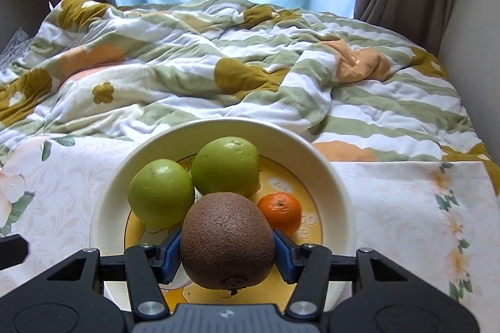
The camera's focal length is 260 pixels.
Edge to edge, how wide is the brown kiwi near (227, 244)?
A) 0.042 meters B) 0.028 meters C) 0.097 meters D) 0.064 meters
A) 0.042 meters
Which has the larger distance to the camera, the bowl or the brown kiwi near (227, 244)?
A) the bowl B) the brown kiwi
A) the bowl
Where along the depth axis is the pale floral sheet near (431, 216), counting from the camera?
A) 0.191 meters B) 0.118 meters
A) 0.191 meters
